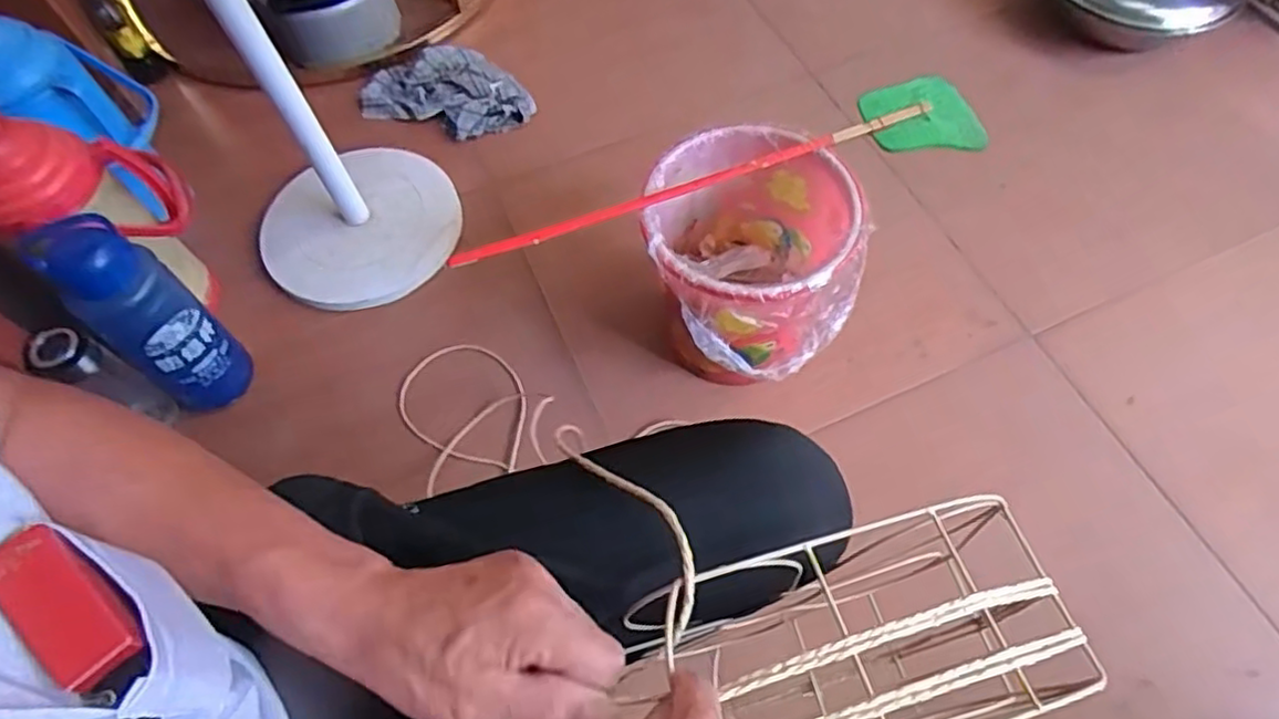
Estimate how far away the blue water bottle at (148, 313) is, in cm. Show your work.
Opposite edges: (46, 224), (239, 399)
True size ≈ 30.9 cm
Size in the image = sqrt((239 - 46)^2 + (399 - 224)^2) = 261 px
Focal length ≈ 720 px
Depth = focal length * true size / size in the image = 720 * 30.9 / 261 = 85.2 cm
